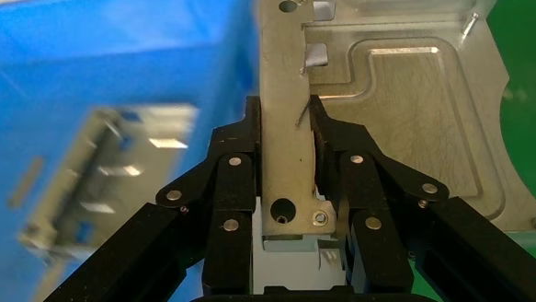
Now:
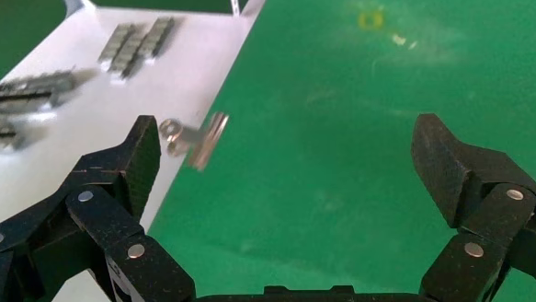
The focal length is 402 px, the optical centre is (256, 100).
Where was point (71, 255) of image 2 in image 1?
on the gripper
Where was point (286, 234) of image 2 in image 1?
out of view
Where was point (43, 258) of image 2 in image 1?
on the gripper
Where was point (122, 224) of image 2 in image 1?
on the gripper
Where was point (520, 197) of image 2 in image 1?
on the gripper
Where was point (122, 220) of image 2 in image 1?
on the gripper
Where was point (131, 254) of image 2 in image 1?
on the gripper
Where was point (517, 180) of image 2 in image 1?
on the gripper
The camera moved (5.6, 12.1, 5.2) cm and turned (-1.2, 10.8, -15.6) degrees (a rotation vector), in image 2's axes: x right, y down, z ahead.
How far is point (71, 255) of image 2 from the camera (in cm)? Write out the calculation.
Same point in image 1: it moves with the camera, so can't triangulate
Depth by eye ≈ 10.3 cm
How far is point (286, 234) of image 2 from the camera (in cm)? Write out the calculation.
Same point in image 1: out of view, so can't triangulate
Depth by eye ≈ 33.8 cm
